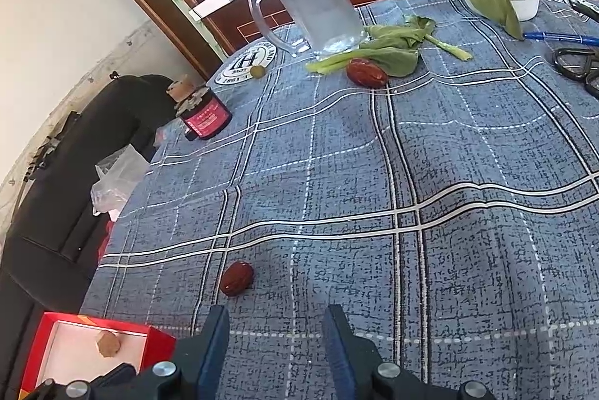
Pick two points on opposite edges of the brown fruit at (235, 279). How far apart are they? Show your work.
True span ≈ 2.8 cm
Opposite edges: (223, 292), (250, 266)
Apparent span = √((250 − 223)² + (292 − 266)²) = 37 px
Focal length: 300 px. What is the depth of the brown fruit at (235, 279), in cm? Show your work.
Distance from the camera = focal length × true span ÷ apparent span = 300 × 2.8 ÷ 37 = 22.7 cm
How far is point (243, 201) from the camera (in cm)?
27.1
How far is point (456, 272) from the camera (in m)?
0.144
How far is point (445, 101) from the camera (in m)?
0.199
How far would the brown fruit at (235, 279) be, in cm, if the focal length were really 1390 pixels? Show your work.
Distance from the camera = focal length × true span ÷ apparent span = 1390 × 2.8 ÷ 37 = 105.2 cm
